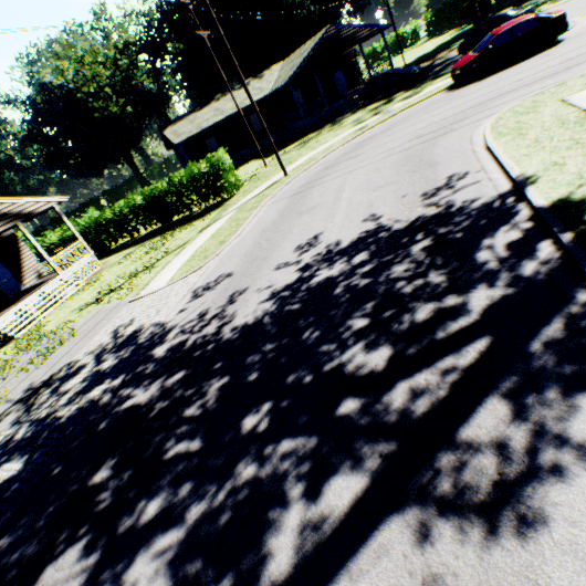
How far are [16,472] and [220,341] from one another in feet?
15.4

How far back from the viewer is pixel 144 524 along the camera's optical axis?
15.3 ft

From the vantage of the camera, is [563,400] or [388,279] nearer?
[563,400]

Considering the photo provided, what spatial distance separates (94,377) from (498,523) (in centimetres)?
882

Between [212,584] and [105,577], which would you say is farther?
[105,577]

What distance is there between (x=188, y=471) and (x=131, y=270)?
14560mm

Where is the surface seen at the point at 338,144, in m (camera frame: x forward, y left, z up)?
(19.80, -2.56, 8.46)

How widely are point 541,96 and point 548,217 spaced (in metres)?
7.92

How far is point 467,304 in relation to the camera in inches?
214

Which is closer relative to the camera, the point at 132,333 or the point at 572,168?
the point at 572,168

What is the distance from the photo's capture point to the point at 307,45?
30891 millimetres

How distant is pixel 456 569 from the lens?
3055 mm

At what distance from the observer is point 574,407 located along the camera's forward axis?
368 centimetres

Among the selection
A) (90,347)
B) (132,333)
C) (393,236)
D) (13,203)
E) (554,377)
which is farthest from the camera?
(13,203)

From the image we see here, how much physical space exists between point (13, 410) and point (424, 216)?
470 inches

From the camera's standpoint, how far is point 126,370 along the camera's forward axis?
27.8 feet

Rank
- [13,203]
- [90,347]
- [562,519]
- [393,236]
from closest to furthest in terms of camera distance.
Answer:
[562,519]
[393,236]
[90,347]
[13,203]

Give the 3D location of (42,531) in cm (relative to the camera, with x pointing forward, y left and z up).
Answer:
(533, 379, -358)

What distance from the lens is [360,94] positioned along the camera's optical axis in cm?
2879

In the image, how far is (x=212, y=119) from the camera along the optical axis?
31893 millimetres

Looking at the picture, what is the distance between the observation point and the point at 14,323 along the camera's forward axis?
54.2 ft

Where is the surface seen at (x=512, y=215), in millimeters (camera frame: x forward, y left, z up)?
(6842, -4128, 1493)

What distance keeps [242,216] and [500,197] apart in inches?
424
